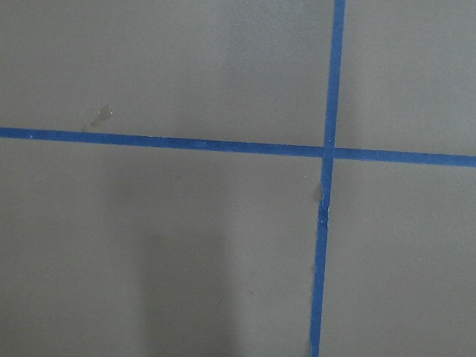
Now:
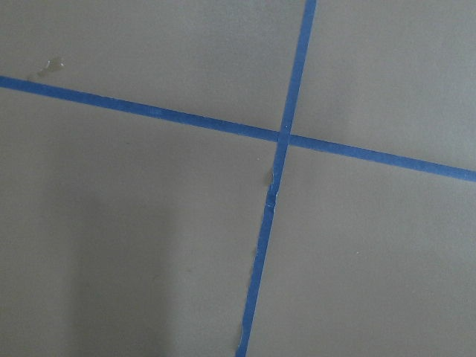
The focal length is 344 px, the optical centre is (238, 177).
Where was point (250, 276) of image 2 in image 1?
[311, 293]
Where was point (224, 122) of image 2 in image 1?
[267, 145]
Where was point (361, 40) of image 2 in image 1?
[396, 43]
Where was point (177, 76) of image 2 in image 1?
[217, 108]
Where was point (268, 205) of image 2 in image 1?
[320, 221]
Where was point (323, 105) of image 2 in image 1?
[364, 114]
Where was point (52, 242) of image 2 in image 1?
[121, 278]
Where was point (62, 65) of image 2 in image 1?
[111, 113]
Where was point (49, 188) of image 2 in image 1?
[113, 228]
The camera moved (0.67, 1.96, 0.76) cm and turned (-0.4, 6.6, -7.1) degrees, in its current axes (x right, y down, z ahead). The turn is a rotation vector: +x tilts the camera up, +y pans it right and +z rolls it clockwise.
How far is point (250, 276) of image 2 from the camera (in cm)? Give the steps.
Same point in image 1: (311, 293)
Lens distortion: small
Without the rotation = (311, 293) rotated by (0.4, -6.6, 7.1) degrees = (256, 294)
Parallax in y = 294 - 276 = 18 px
Pixels from centre = 294 - 177 = 117 px
Depth = (focal length × move down - pixels from centre × move ahead) / parallax = (344 × 1.96 - 117 × 0.76) / 18 = (674.24 - 88.92) / 18 = 585.32 / 18 = 32.5 cm
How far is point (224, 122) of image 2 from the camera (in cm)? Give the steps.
Same point in image 1: (267, 145)
Lens distortion: small
Without the rotation = (267, 145) rotated by (0.4, -6.6, 7.1) degrees = (231, 144)
Parallax in y = 144 - 122 = 22 px
Pixels from centre = 144 - 177 = -33 px
Depth = (focal length × move down - pixels from centre × move ahead) / parallax = (344 × 1.96 - (-33) × 0.76) / 22 = (674.24 - (-25.08)) / 22 = 699.32 / 22 = 31.8 cm
